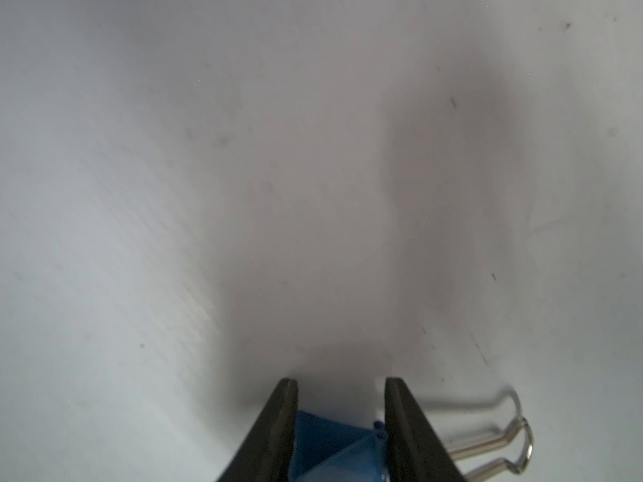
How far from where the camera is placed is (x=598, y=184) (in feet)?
0.314

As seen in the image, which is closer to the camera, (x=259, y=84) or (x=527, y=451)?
(x=259, y=84)

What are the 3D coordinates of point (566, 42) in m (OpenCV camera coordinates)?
(0.086, -0.065, 0.086)

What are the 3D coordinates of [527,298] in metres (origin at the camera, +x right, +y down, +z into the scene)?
(0.081, 0.021, 0.100)

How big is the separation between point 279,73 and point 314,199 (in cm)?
3.6

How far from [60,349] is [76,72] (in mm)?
72

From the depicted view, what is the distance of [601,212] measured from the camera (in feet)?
0.320

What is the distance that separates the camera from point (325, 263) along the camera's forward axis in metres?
0.090

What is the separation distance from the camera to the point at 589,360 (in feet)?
0.353

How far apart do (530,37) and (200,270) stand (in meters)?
0.130

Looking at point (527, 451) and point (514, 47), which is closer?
point (514, 47)

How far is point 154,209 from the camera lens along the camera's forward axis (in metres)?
0.081

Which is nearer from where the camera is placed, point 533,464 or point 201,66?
point 201,66

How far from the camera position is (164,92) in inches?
3.05

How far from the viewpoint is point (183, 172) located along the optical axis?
0.081 metres

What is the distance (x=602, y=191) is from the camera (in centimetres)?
9.6

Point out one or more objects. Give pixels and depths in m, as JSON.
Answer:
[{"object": "blue binder clip", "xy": [328, 443], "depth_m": 0.086}]

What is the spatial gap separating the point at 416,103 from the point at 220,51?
0.060 m
